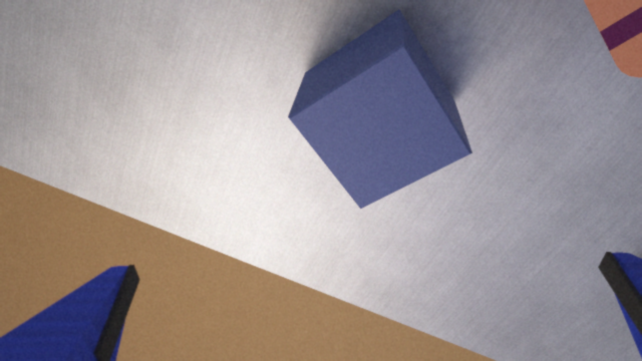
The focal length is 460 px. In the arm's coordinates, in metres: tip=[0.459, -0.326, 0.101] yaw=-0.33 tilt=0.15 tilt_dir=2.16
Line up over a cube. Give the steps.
Cube: at (379, 113)
Spot straight below the gripper: (372, 157)
Gap right in the picture ≈ 0.001 m
Gap up in the picture ≈ 0.014 m
Picture right, in the arm's axes = (cos(yaw), sin(yaw)) = (cos(-0.33), sin(-0.33)) = (0.946, -0.324)
Picture up, in the arm's axes = (-sin(yaw), cos(yaw)) = (0.324, 0.946)
Move = gap right × picture right + gap up × picture up = 0.001 × (0.946, -0.324) + 0.014 × (0.324, 0.946) = (0.005, 0.013) m
Target = tip + move = (0.459, -0.326) + (0.005, 0.013) = (0.464, -0.313) m
Distance to move = √(0.005² + 0.013²) = 0.014 m
Lined up to begin with (within 0.02 m)? 0.014 < 0.02, so yes
